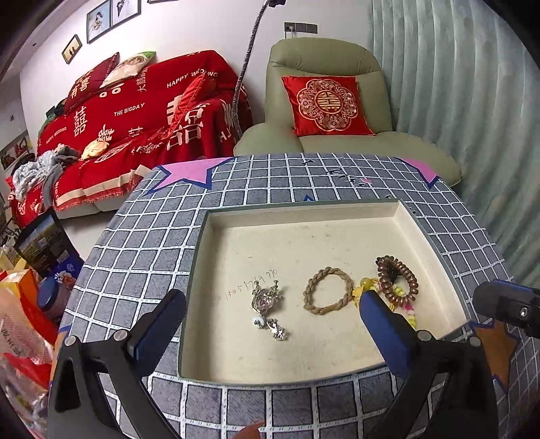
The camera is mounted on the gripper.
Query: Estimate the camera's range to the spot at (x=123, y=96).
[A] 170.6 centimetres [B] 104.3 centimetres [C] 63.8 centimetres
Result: [B] 104.3 centimetres
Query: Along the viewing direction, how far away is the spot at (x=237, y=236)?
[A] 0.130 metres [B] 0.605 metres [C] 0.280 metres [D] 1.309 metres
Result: [C] 0.280 metres
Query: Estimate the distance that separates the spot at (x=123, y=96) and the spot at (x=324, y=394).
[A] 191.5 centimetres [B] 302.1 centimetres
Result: [A] 191.5 centimetres
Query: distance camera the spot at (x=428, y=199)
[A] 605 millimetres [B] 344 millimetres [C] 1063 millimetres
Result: [B] 344 millimetres
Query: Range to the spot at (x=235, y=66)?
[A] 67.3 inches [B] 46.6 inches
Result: [B] 46.6 inches
